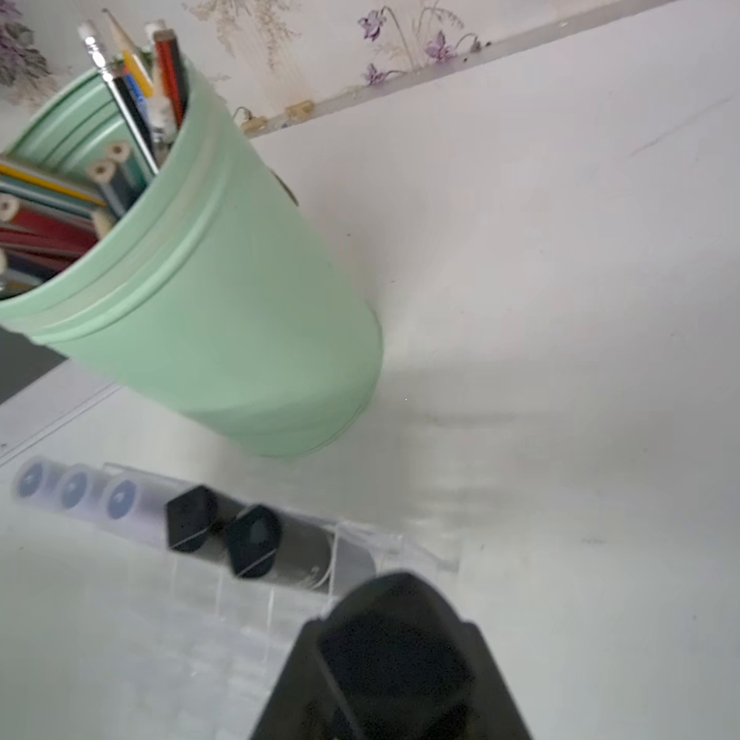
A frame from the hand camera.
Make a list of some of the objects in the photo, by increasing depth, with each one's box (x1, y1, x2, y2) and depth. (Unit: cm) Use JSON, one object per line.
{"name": "pencil", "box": [88, 159, 138, 219], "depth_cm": 13.7}
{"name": "pencil", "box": [104, 140, 151, 200], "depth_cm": 14.1}
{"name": "pencil", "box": [153, 29, 186, 127], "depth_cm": 15.1}
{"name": "pencil", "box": [78, 22, 158, 177], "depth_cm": 20.1}

